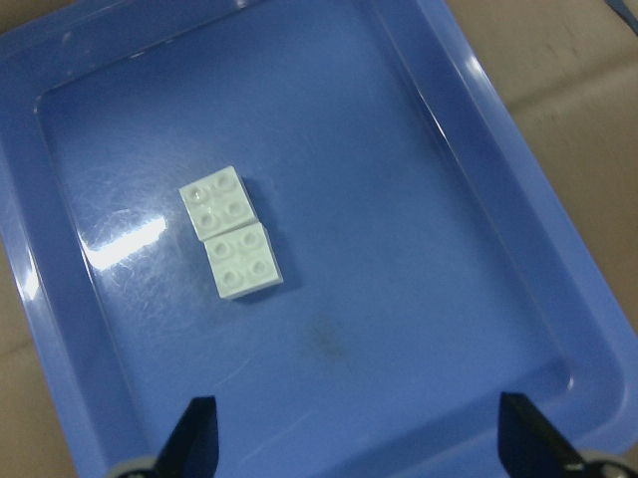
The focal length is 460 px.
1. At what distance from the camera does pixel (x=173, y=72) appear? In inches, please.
11.2 inches or so.
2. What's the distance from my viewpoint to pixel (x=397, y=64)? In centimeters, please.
The camera is 27.7 centimeters from pixel (x=397, y=64).
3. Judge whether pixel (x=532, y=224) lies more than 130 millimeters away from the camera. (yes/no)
Yes.
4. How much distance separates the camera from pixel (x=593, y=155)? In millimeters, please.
Estimated at 262 millimeters.
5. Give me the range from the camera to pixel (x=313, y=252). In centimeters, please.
The depth is 25.7 centimeters.
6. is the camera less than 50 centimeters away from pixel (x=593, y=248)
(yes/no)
Yes.
